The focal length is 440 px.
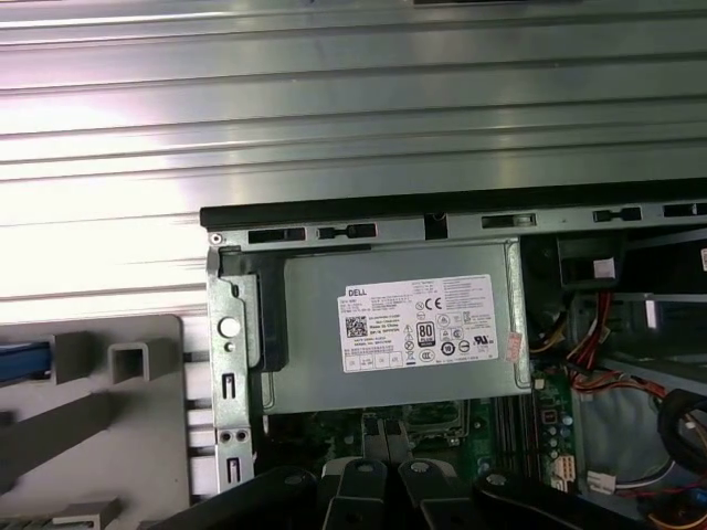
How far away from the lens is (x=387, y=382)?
0.21 m

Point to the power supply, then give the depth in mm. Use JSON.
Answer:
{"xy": [398, 326], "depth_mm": 216}

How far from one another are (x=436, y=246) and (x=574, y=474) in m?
0.26

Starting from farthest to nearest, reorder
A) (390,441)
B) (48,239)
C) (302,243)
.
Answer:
(48,239) > (302,243) > (390,441)

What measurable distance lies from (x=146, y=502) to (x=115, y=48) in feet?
1.28

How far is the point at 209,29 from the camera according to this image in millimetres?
382

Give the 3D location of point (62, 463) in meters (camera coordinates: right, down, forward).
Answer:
(-0.239, 0.158, 0.355)

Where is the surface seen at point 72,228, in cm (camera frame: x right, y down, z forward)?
(-24.1, -3.7, 37.0)

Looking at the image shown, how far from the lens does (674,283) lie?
261 mm

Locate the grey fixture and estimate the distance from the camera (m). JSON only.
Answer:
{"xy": [122, 431], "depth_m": 0.358}

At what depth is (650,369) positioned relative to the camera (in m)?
0.28

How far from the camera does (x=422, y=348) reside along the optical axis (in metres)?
0.22

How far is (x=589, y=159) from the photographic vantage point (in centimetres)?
38.6

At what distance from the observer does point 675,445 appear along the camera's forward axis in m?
0.32

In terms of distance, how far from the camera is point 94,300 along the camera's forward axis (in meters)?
0.37

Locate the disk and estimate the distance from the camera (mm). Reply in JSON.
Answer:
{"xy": [22, 361], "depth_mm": 297}

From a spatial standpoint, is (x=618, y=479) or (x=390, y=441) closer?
(x=390, y=441)

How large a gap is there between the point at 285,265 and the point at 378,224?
1.94 inches

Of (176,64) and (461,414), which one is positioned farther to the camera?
(176,64)

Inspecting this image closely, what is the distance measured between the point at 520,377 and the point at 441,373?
1.57 inches
